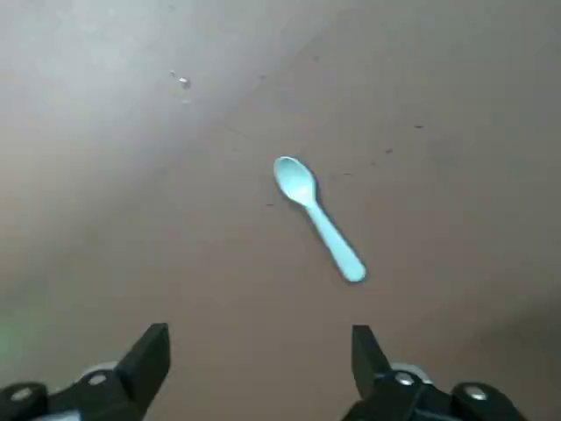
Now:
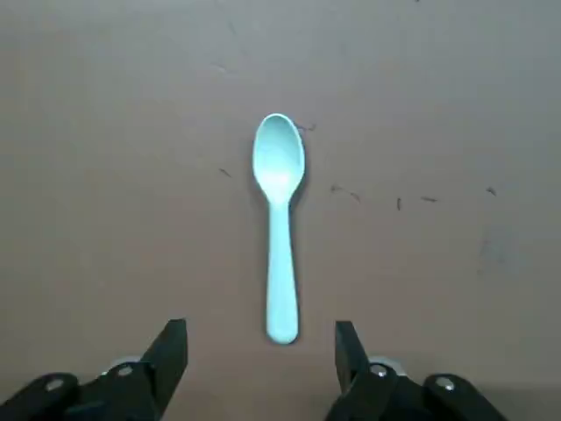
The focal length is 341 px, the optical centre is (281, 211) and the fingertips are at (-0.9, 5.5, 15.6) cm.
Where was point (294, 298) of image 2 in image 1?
[351, 250]
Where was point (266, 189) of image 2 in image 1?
[296, 198]
